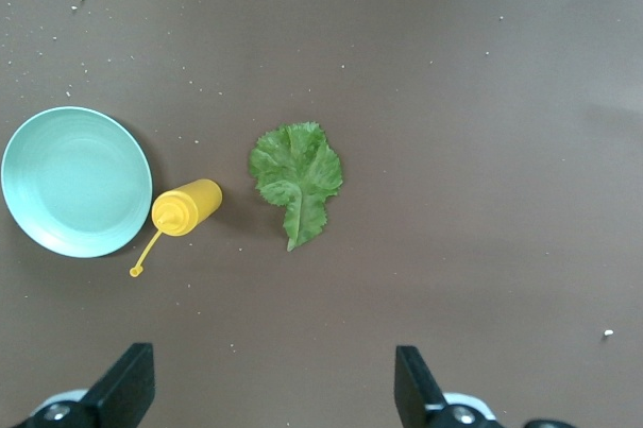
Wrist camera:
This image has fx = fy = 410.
- A list of the two items meant to run from left to right was accidentally written right to left. Which item heads that mistaken list, the lettuce leaf or the yellow squeeze bottle seen at <181, 208>? Return JSON.
- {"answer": "the lettuce leaf"}
- Which side of the yellow squeeze bottle seen at <181, 208> do I nudge, left or right, so it ends up farther from the middle of the image? Return JSON.
- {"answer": "right"}
